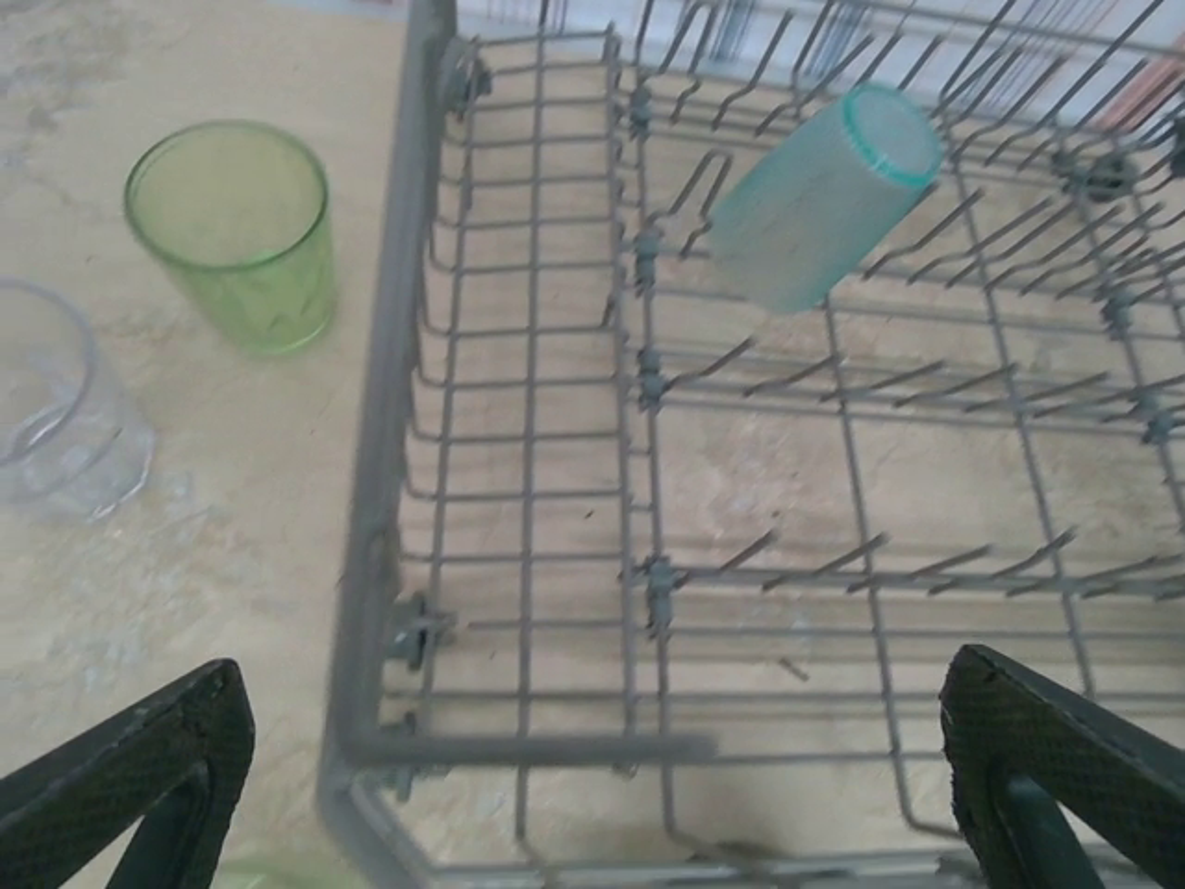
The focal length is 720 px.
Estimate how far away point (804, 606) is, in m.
0.379
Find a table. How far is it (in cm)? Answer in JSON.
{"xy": [110, 630], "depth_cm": 32.0}
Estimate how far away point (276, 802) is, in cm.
30.5
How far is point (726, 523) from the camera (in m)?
0.391
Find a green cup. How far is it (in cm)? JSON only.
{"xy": [239, 232], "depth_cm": 38.7}
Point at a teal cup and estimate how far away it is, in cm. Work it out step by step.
Pixel: (817, 197)
Edges: (776, 149), (874, 247)
Span in pixels = √((874 − 776)² + (247 − 149)²) = 139 px
Physical span ≈ 7.0 cm
Distance from the camera = focal length × physical span ÷ span in pixels = 720 × 7.0 ÷ 139 = 36.3 cm
